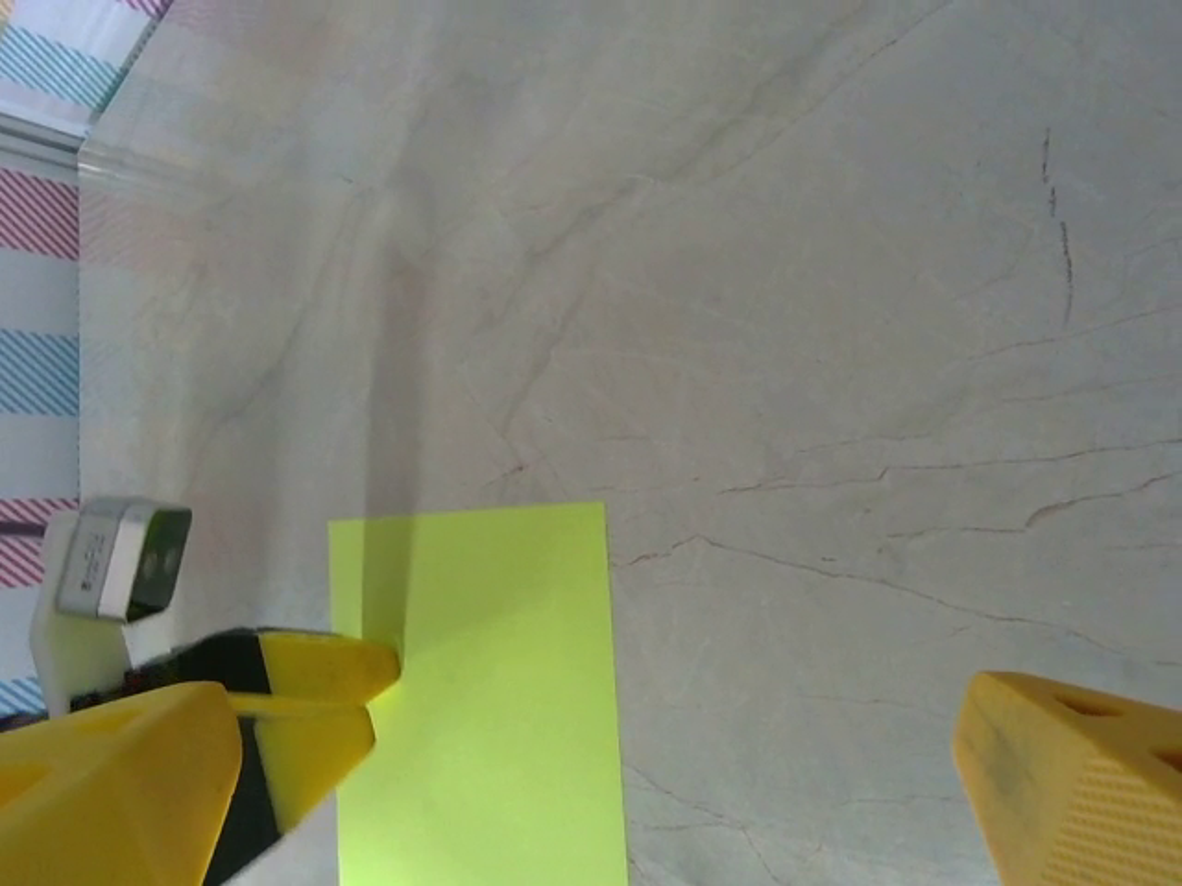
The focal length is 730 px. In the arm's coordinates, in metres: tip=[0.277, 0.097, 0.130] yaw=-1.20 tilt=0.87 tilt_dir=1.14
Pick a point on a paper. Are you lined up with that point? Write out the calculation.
Paper: pixel (486, 785)
Spot straight below the gripper: (897, 624)
Offset right in the image ≈ -0.164 m
Offset up in the image ≈ -0.075 m
Image right, in the arm's axes = (cos(yaw), sin(yaw)) = (cos(-1.20), sin(-1.20)) = (0.362, -0.932)
Image up, in the arm's axes = (-sin(yaw), cos(yaw)) = (0.932, 0.362)
Move = offset right × image right + offset up × image up = -0.164 × (0.362, -0.932) + (-0.075) × (0.932, 0.362) = (-0.129, 0.126) m
Target = tip + move = (0.277, 0.097) + (-0.129, 0.126) = (0.148, 0.223) m
Length of the move = √((-0.129)² + 0.126²) = 0.180 m
Lined up (within 0.02 m)? 0.180 ≥ 0.02, so no
